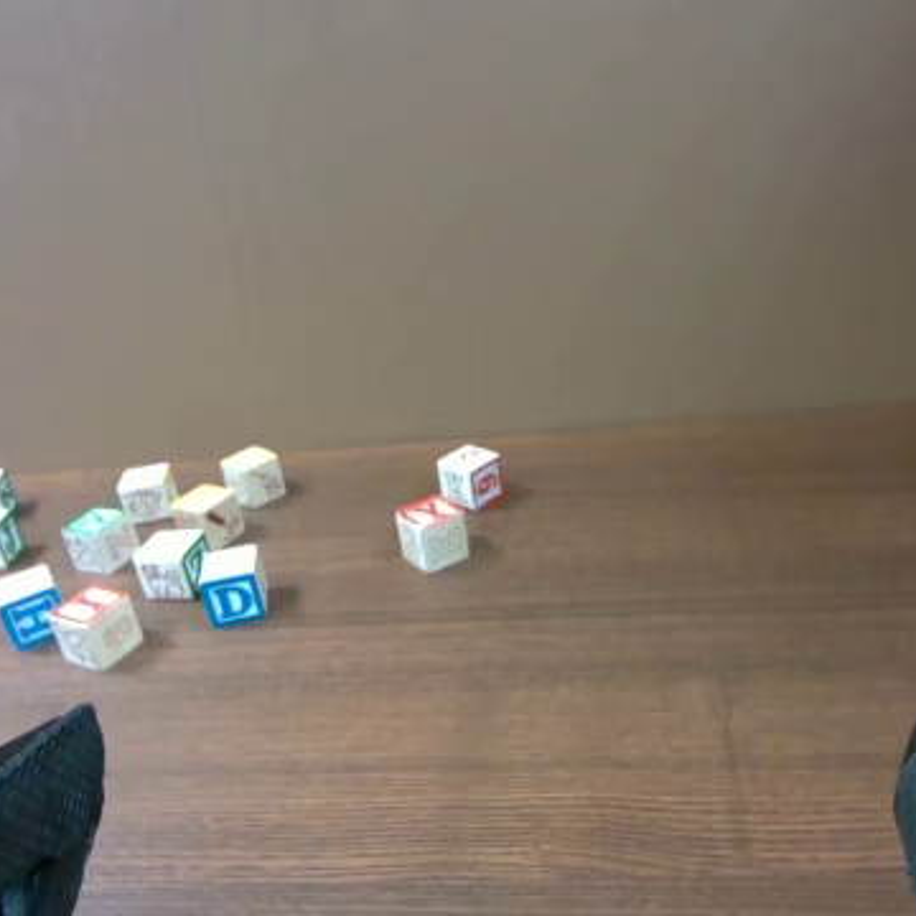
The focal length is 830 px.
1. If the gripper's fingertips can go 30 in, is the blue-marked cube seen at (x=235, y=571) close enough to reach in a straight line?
Yes
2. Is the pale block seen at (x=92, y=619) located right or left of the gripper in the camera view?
Left
